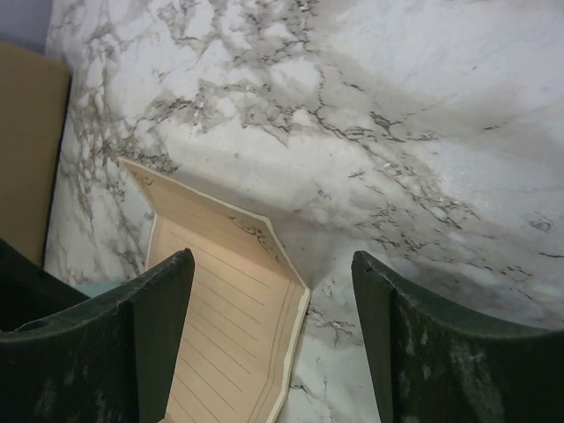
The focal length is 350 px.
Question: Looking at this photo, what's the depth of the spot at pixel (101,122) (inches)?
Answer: Maybe 16.3 in.

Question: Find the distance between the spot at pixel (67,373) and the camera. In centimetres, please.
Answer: Looks like 6.5 cm.

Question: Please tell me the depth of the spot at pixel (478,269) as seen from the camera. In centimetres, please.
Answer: Maybe 14.0 cm.

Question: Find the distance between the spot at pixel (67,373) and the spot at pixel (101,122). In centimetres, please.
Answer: Somewhere around 41.7 cm.

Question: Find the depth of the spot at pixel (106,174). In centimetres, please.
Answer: The spot at pixel (106,174) sits about 39.7 cm away.

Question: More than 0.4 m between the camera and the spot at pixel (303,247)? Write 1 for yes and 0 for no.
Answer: 0

